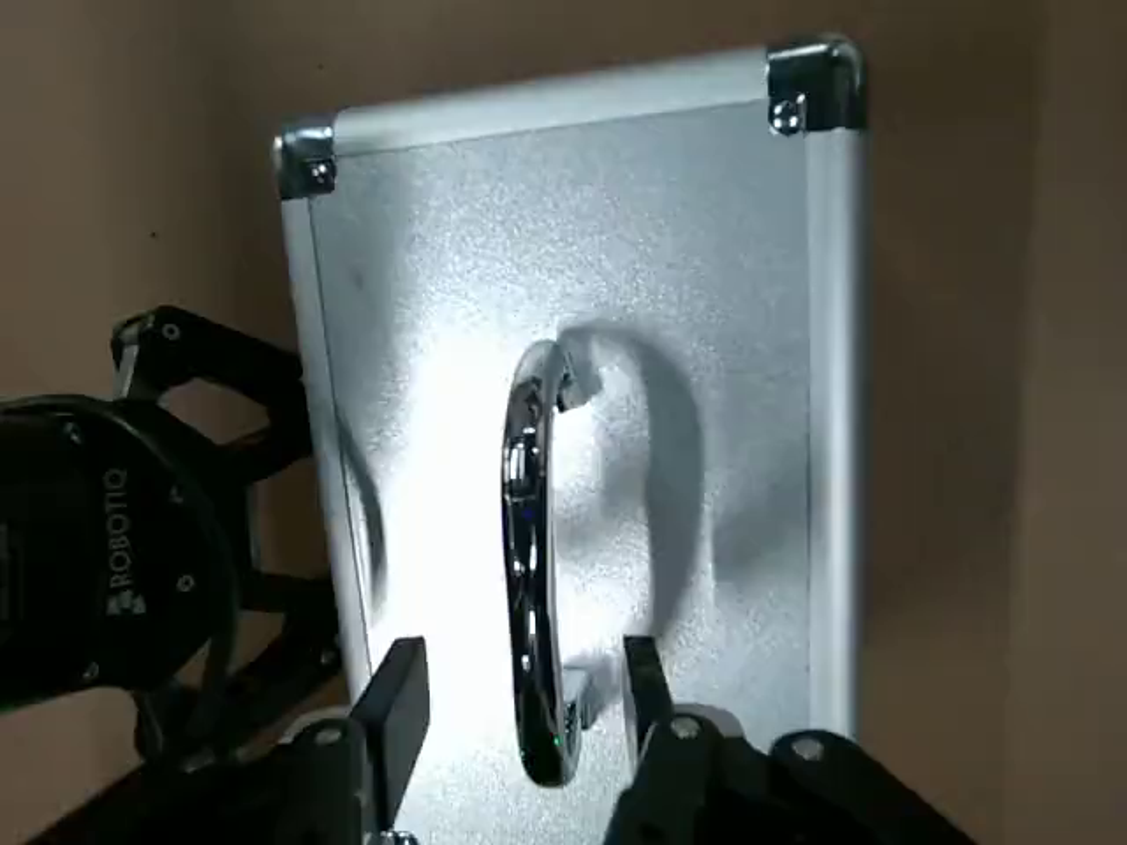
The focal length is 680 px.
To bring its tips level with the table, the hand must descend 0.196m.
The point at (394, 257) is 0.158m above the table.
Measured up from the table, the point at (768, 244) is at 0.157m.
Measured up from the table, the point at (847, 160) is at 0.157m.
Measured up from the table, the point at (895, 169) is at 0.000m.
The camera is 0.331m above the table.
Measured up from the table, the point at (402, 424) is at 0.159m.
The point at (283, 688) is 0.162m above the table.
